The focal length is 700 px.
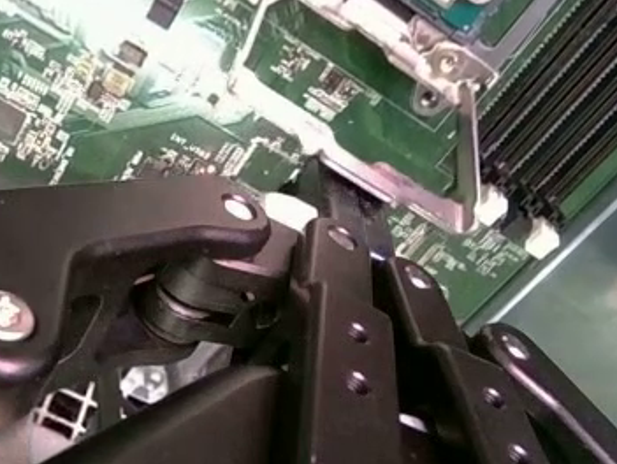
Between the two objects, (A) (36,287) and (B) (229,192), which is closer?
(A) (36,287)

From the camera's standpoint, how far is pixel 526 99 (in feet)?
0.651

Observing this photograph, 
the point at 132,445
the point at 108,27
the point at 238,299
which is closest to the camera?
the point at 132,445

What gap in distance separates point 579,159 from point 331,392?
0.500 ft

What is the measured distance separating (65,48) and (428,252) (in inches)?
4.98

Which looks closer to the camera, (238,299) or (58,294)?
(58,294)

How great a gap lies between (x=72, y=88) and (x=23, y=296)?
13.6 cm

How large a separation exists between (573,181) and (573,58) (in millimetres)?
37

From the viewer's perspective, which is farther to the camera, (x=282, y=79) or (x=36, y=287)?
(x=282, y=79)

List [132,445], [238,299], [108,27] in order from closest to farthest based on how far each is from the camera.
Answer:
[132,445] → [238,299] → [108,27]

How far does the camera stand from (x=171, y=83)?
19.8cm

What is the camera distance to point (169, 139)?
0.207 m

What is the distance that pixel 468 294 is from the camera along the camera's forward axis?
0.781 ft

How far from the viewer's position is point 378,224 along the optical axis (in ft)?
0.491

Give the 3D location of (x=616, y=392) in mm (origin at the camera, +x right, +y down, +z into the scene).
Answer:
(78, 41, 178)

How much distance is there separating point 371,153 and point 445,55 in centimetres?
3.7

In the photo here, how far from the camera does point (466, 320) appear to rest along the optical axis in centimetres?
24.5

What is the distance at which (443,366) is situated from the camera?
103 mm

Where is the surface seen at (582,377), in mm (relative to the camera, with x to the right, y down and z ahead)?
(74, 39, 190)

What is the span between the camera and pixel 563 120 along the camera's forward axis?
203 millimetres

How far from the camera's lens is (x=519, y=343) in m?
0.129

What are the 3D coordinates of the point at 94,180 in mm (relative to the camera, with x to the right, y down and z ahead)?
(-67, -16, 214)
